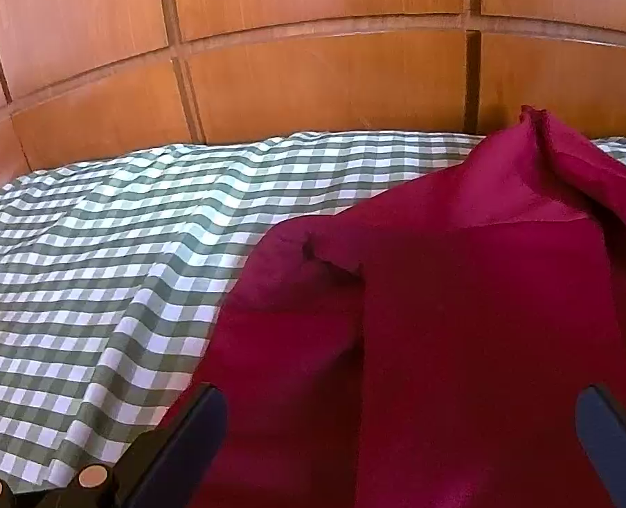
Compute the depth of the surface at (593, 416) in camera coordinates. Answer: About 3.1 in.
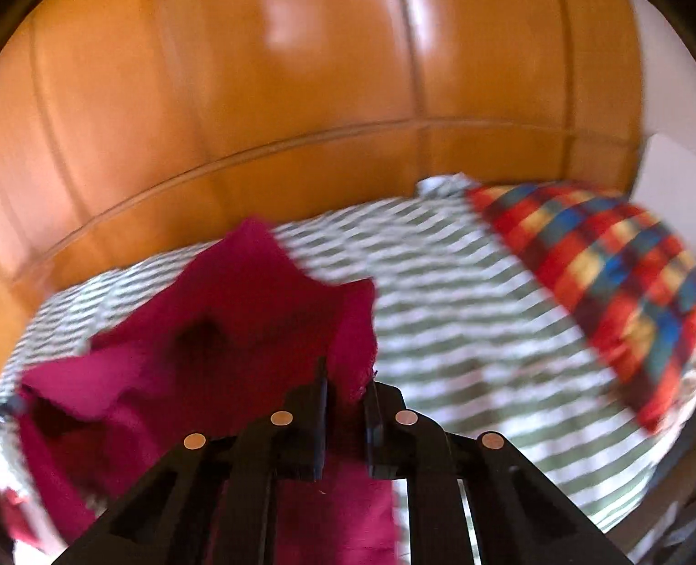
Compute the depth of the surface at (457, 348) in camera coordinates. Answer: About 11.1 in.
